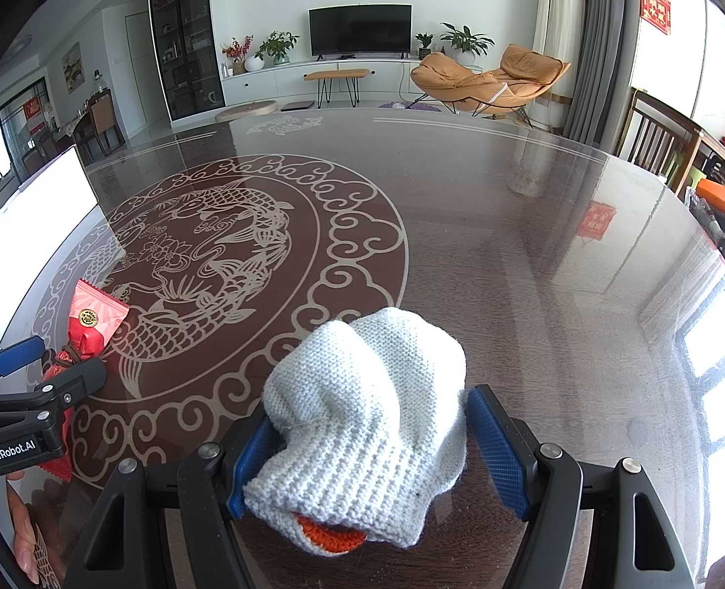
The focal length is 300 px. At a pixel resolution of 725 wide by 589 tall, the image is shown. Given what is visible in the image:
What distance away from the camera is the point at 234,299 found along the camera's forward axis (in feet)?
0.53

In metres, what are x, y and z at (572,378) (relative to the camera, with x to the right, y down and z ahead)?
(0.105, 0.042, 0.120)

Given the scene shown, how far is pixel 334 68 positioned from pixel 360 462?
277.2cm

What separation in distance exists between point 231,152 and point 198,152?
76 mm

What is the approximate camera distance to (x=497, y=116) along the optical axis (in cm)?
174.3

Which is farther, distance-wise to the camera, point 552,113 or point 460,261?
point 552,113

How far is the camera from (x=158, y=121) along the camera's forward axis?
262.7 cm

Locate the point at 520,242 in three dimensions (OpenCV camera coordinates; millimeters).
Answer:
(109, -37, 187)

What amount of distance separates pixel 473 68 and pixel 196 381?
2.75 m

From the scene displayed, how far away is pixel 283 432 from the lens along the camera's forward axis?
8.5cm

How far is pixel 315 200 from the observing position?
0.742 feet

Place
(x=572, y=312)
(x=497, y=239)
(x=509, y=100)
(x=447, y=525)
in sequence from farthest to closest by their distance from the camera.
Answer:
(x=509, y=100), (x=497, y=239), (x=572, y=312), (x=447, y=525)

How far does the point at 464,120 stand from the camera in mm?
372

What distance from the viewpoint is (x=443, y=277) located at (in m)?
0.17

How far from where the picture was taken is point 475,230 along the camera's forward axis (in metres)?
0.20

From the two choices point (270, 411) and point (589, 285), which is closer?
point (270, 411)

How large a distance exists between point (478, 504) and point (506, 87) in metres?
1.60

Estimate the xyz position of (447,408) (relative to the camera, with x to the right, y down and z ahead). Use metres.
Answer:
(0.027, 0.036, 0.089)

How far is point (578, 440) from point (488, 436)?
0.215 feet

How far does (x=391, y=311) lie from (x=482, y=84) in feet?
5.06

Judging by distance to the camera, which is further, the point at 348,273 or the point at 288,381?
the point at 348,273

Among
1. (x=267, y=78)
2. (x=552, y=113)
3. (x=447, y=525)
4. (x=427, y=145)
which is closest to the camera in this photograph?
(x=447, y=525)

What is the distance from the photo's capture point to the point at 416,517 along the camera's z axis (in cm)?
6.5
